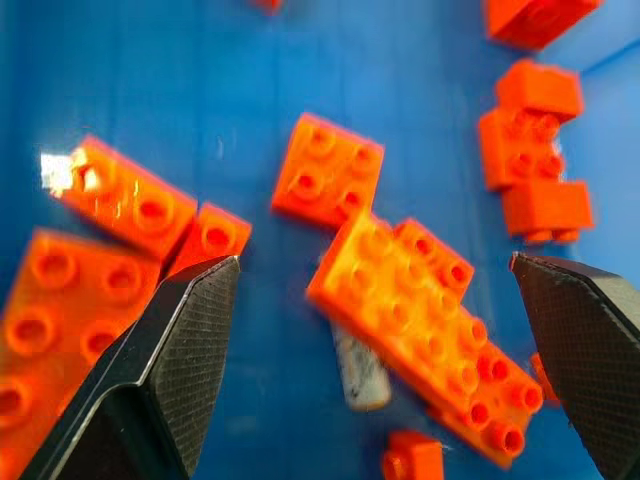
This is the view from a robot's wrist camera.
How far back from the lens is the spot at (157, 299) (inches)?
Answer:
Roughly 2.9 inches.
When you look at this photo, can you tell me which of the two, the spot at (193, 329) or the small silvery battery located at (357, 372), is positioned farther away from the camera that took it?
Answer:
The small silvery battery located at (357, 372).
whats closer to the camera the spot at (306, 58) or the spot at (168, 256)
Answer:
The spot at (168, 256).
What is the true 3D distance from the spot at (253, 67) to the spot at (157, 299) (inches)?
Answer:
Roughly 4.2 inches.
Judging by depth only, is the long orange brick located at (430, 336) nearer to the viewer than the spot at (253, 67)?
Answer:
Yes.
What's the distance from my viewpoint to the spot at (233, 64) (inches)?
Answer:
Roughly 5.7 inches.
